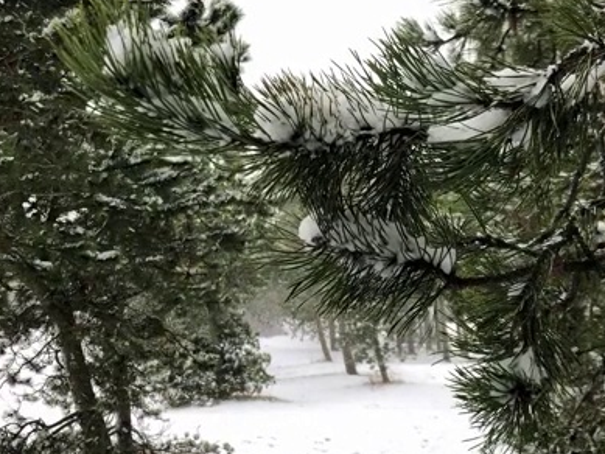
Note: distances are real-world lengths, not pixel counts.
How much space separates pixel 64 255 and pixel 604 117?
373 centimetres

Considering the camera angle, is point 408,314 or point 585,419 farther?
point 585,419

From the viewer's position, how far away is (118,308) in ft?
18.8

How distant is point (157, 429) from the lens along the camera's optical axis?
49.0 ft

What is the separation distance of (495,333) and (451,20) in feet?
8.05

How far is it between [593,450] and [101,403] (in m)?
5.45

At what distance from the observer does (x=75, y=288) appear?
19.4 ft

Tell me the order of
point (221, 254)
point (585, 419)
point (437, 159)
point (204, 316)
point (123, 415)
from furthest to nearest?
point (204, 316) > point (123, 415) > point (221, 254) > point (585, 419) > point (437, 159)

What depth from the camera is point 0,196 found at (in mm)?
4192

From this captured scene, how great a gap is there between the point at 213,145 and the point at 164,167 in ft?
13.1

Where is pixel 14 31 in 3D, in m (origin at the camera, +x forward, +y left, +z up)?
(3.83, 1.62, 1.11)

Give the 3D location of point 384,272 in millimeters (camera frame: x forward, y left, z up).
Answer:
(1073, -137, -76)

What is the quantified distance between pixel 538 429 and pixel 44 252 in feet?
12.2

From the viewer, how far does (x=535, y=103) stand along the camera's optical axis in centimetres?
94

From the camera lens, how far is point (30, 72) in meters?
3.75

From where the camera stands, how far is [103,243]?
16.4ft

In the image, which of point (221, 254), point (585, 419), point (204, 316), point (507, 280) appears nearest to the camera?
point (507, 280)

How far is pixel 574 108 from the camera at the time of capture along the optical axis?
0.99m

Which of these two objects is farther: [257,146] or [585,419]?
[585,419]

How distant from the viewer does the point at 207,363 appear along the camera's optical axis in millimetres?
6279

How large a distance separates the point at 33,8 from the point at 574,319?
337 cm

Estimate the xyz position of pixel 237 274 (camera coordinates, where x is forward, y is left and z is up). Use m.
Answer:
(7.44, 0.72, -0.53)

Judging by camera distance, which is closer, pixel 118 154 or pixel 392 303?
pixel 392 303
